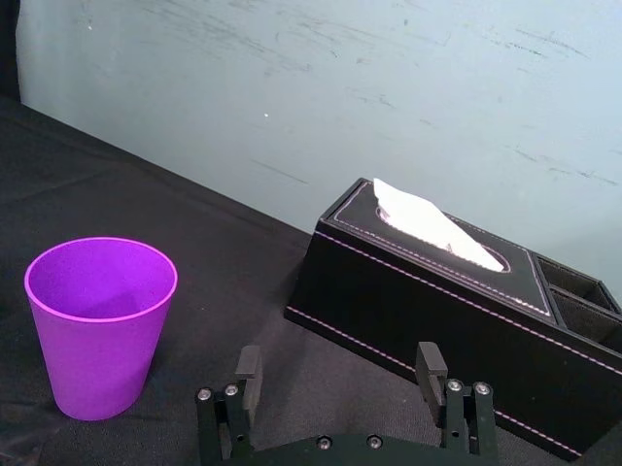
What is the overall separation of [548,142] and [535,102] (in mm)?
61

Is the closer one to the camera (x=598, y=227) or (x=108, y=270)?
(x=108, y=270)

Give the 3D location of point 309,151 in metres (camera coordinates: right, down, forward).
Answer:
(-0.010, -0.154, 0.675)

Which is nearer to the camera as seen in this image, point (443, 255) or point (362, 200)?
point (443, 255)

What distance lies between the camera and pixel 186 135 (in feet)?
2.455

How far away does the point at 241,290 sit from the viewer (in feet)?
1.073

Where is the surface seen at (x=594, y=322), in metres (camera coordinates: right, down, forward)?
(0.248, 0.074, 0.337)

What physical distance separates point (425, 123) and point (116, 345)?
1.804ft

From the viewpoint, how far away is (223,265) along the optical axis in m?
0.348

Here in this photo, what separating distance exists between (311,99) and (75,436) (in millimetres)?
572

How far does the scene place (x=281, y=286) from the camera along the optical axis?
347 mm

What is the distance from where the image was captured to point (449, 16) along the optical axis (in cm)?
53.3

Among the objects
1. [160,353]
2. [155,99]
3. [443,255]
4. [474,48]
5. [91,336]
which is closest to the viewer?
[91,336]

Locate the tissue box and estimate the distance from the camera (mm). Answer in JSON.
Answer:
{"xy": [437, 290], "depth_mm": 259}

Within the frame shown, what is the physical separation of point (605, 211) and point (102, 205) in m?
0.666

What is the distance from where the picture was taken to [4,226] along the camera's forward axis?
304mm

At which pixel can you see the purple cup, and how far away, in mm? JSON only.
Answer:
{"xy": [97, 329], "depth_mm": 156}

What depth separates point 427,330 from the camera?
0.901ft

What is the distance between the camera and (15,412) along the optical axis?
0.193m
